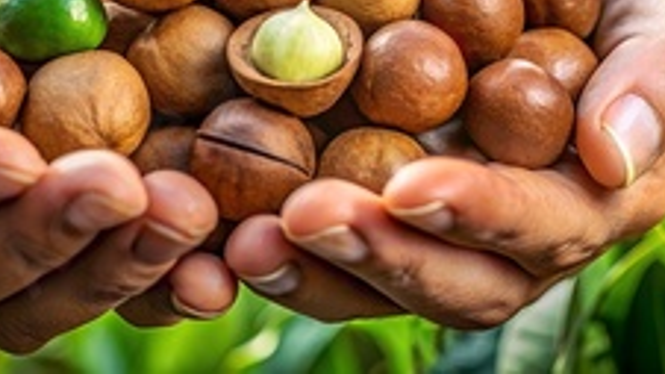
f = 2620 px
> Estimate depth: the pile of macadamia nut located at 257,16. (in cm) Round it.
53 cm
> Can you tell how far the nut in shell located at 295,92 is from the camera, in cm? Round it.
51 cm
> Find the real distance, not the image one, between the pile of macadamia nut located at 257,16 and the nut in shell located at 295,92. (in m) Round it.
0.03 m
